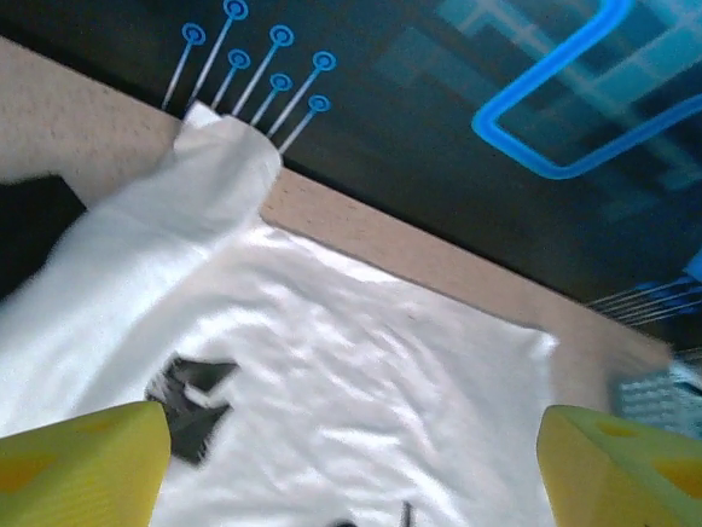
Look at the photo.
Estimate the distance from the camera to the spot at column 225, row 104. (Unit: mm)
402 mm.
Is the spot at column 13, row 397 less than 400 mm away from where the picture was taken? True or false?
True.
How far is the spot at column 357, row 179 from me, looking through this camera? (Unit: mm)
478 mm.
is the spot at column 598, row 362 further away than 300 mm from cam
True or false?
True.
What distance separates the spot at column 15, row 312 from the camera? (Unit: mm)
237 mm.
